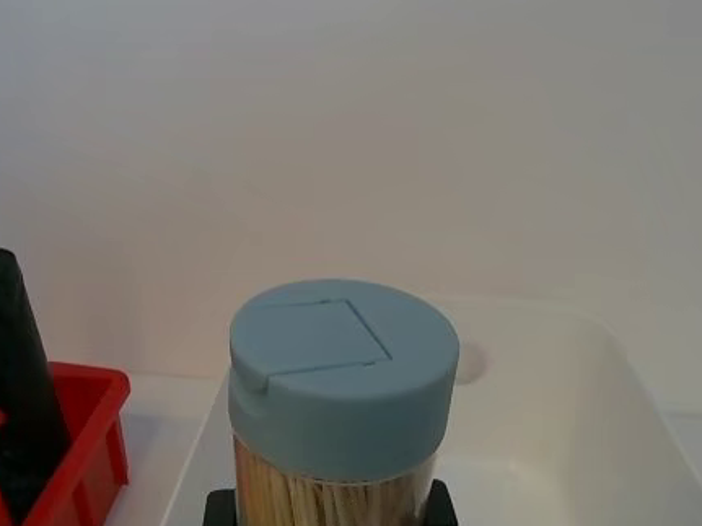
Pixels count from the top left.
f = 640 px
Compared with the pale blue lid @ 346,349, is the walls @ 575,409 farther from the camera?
Yes.
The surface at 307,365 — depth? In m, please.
Around 0.115 metres.
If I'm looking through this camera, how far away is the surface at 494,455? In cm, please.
Around 39.6 centimetres.
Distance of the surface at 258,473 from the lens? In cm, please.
Around 12.5 centimetres.
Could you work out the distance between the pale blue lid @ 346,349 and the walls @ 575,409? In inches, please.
Around 11.1 inches.
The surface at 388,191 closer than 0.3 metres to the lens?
No.
